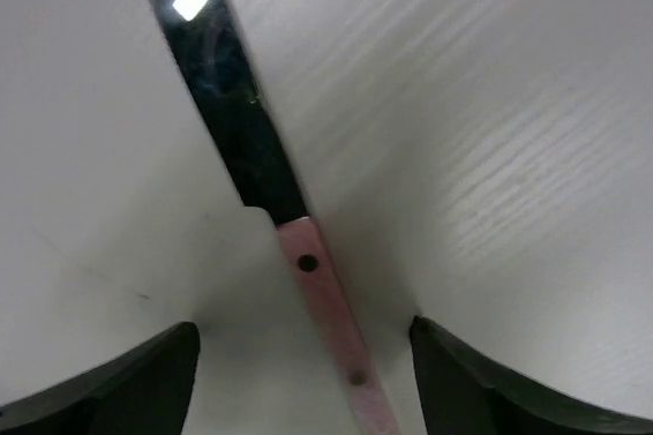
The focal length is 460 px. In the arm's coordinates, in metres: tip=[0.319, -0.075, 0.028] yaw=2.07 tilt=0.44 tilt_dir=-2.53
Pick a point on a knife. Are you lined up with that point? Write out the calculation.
Knife: pixel (196, 20)
Going straight down, the gripper lands at: (305, 324)
Error right in the image: about -0.024 m
Error up in the image: about 0.089 m
Image right, in the arm's axes = (cos(yaw), sin(yaw)) = (cos(2.07), sin(2.07)) = (-0.479, 0.878)
Image up, in the arm's axes = (-sin(yaw), cos(yaw)) = (-0.878, -0.479)
Move = error right * image right + error up * image up = -0.024 * (-0.479, 0.878) + 0.089 * (-0.878, -0.479) = (-0.067, -0.064) m
New position = tip + move = (0.319, -0.075) + (-0.067, -0.064) = (0.252, -0.139) m
Length of the move = sqrt((-0.067)^2 + (-0.064)^2) = 0.093 m
Lined up (within 0.02 m)? 0.093 >= 0.02, so no
